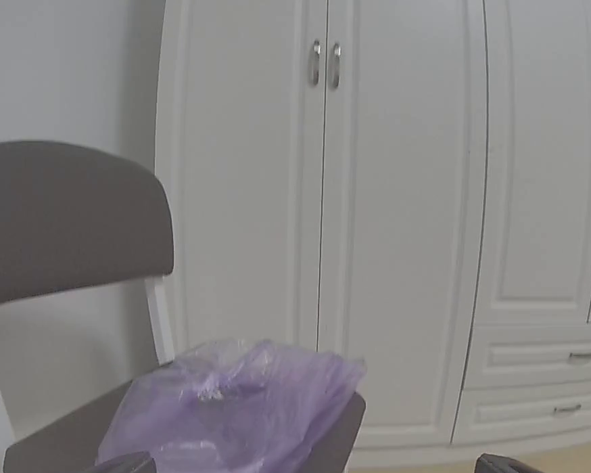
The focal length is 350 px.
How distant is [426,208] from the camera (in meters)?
0.799

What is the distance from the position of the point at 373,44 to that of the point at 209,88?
0.394 meters

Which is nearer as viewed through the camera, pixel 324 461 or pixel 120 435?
pixel 120 435

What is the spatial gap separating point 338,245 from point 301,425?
517 millimetres

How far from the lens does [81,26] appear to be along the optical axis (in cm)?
78.5

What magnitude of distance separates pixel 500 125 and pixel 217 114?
2.230 ft

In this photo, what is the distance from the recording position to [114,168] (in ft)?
1.708

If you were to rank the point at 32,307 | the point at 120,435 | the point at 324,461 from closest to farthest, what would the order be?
the point at 120,435, the point at 324,461, the point at 32,307

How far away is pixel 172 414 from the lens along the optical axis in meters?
0.373

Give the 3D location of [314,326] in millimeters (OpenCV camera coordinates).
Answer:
(46, 215, 823)

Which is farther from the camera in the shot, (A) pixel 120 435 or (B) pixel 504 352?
(B) pixel 504 352

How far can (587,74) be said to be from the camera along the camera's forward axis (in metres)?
0.759

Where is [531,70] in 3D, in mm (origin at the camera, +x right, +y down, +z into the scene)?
(599, -452, 766)

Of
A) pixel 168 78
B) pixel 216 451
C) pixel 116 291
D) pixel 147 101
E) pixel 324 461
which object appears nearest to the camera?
pixel 216 451

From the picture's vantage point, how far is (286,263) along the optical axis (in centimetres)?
81.5

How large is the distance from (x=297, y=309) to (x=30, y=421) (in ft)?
2.168

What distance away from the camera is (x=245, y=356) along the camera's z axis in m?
0.473

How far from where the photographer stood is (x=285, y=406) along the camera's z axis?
14.24 inches

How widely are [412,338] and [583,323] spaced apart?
0.539 metres

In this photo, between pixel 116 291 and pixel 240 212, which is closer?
pixel 240 212

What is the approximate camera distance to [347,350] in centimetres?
82.5

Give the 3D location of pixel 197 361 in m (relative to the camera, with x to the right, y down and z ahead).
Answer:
(-0.135, 0.165, 0.448)

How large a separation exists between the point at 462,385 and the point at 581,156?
0.707 metres
